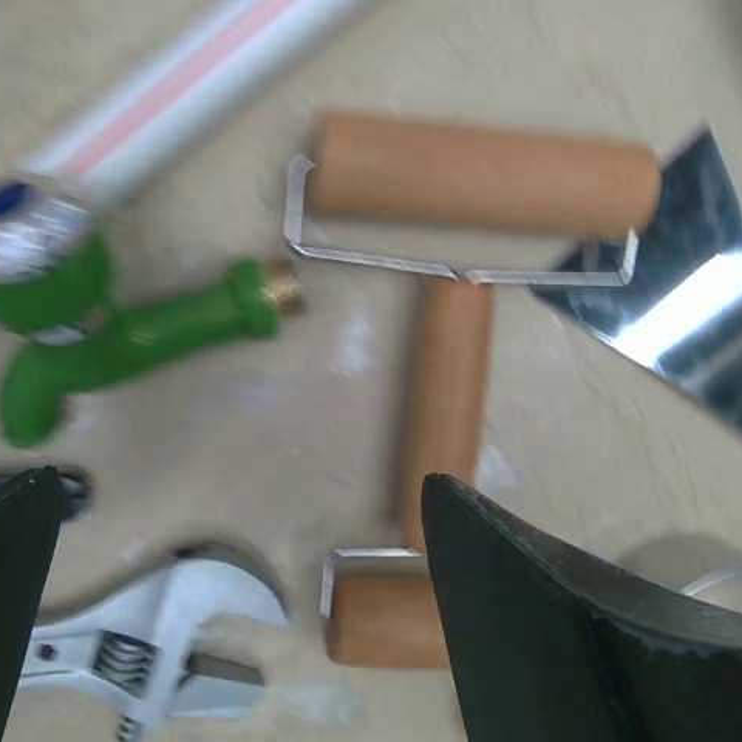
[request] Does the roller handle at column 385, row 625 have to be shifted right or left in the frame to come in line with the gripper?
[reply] Left.
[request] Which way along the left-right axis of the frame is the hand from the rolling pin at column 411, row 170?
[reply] Left.
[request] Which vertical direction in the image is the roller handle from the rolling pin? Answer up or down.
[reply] Down.
